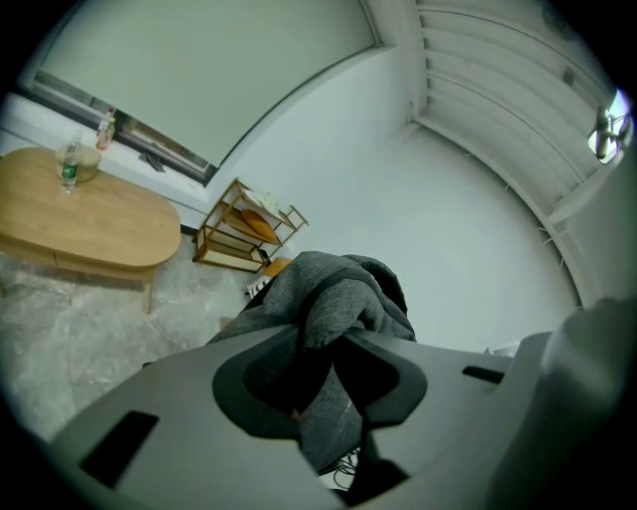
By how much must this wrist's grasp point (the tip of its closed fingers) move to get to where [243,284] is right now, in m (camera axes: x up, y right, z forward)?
(-0.325, -0.965, 1.613)

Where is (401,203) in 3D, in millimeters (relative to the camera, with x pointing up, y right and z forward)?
(679, 1093, 1834)

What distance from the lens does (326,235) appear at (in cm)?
220.6

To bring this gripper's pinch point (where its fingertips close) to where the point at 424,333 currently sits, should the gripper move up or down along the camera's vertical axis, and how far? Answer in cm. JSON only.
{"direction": "down", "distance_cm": 90.2}

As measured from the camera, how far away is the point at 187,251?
4.396 feet

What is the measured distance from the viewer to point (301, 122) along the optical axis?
3.969 feet

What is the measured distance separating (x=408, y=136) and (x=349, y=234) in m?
1.933

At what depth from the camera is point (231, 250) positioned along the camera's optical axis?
177.2cm

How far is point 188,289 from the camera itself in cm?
114.6

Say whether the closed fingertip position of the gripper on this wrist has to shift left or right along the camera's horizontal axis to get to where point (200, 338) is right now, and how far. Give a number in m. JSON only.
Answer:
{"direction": "left", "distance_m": 1.031}

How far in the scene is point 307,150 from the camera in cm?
150.7

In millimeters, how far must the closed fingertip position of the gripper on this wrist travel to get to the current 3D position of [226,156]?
1808

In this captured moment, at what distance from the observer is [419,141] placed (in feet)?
5.906

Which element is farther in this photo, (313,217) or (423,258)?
(313,217)

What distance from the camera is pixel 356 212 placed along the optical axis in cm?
207.1

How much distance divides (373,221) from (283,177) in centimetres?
129.0

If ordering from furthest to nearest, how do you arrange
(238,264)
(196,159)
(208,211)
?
(238,264)
(208,211)
(196,159)

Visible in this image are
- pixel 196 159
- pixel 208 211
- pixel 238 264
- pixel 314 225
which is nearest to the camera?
pixel 196 159

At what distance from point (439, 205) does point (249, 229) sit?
2335 mm

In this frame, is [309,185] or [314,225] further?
[314,225]

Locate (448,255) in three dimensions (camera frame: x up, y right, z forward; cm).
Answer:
(-1.9, 154.0, 149.6)

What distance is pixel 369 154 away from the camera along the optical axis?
2015 millimetres

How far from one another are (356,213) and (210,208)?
1850 millimetres

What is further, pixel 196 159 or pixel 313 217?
pixel 313 217

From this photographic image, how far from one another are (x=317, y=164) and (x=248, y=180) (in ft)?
2.815

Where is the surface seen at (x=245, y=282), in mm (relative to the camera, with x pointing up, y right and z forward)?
(-361, -952, 1767)

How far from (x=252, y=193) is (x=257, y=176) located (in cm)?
29.5
